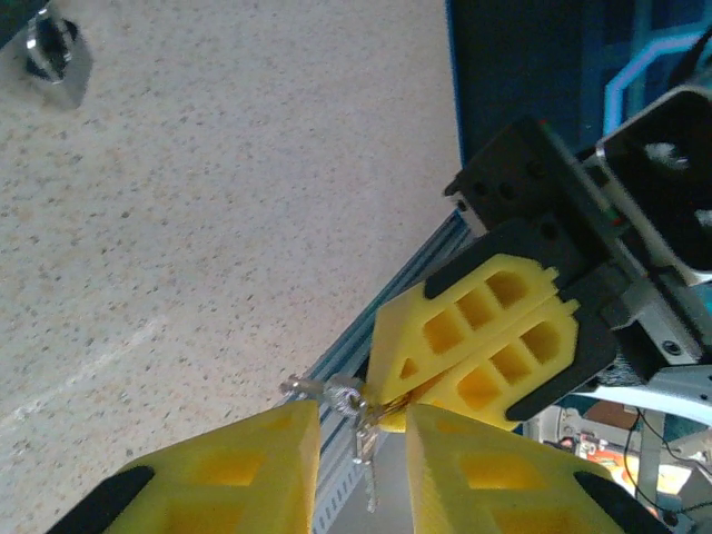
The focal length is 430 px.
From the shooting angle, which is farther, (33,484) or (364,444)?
(33,484)

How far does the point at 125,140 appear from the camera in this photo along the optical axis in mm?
236

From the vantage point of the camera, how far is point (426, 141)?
0.577 metres

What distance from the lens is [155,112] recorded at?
25.0 cm

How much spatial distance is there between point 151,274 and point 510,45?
1.945 ft

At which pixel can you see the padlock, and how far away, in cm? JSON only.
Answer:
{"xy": [52, 65], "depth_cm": 18.1}

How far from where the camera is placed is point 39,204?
0.669ft

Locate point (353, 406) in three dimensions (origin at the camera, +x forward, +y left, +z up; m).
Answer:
(0.126, 0.001, -0.041)

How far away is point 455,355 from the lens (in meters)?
0.126

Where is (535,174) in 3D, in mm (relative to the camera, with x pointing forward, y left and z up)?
(139, -58, 30)

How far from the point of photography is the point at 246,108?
0.309 m

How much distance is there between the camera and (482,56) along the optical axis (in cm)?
64.1

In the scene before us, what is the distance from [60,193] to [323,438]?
31.2 centimetres

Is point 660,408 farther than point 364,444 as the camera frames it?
Yes

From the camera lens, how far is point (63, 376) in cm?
21.9

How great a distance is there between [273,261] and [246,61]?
0.483 feet

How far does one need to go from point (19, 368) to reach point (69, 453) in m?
0.055

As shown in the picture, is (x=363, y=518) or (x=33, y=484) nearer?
(x=33, y=484)
